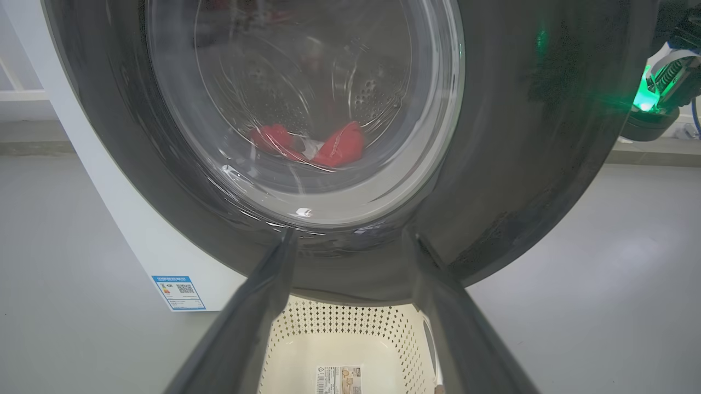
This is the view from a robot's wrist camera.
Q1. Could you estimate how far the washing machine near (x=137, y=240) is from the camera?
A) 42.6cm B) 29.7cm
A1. A) 42.6cm

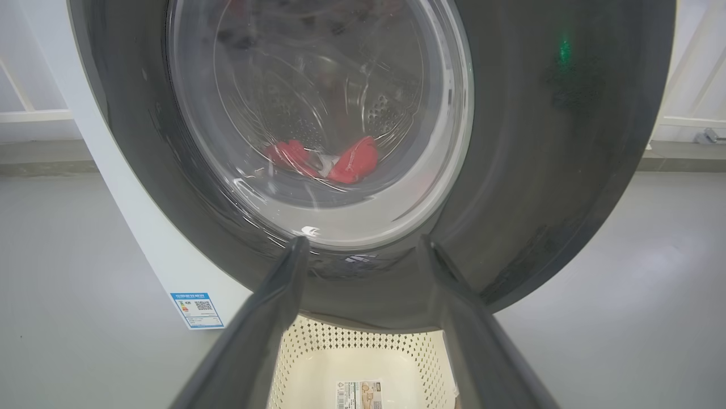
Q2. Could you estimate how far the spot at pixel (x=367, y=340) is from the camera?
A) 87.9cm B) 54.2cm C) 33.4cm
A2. B) 54.2cm

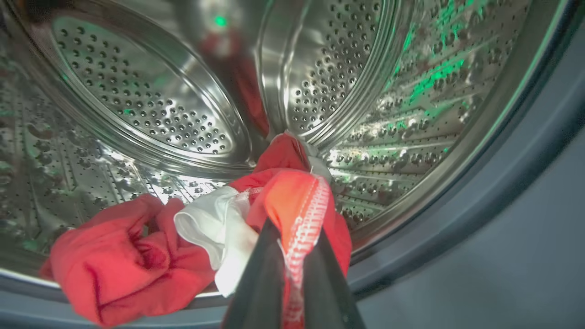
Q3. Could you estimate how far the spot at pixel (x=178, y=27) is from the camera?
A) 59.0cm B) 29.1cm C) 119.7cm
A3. B) 29.1cm

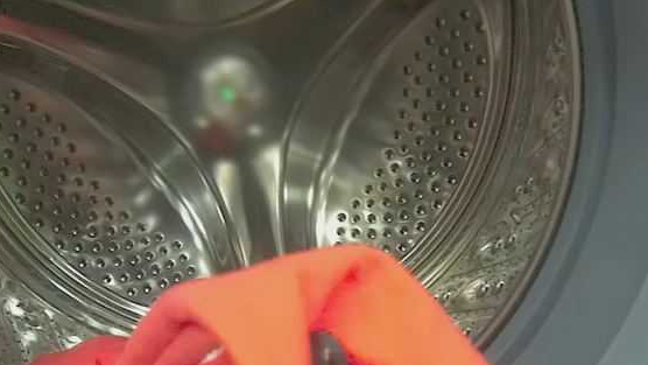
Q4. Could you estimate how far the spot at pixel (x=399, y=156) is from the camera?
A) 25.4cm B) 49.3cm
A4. B) 49.3cm

